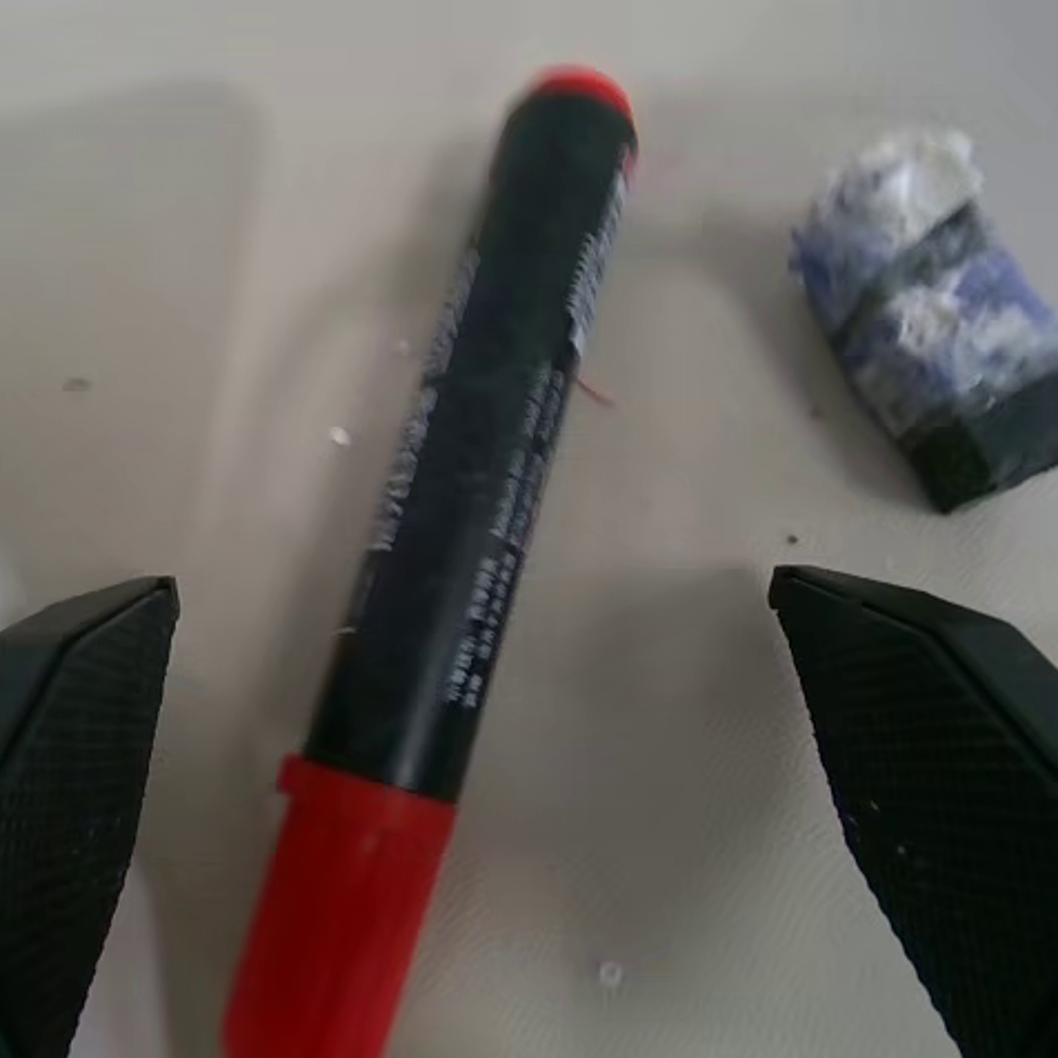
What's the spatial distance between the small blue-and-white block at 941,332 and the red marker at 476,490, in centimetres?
5.6
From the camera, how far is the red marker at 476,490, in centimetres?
9.6
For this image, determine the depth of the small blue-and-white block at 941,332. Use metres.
0.098
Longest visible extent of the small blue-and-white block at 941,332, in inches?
1.7
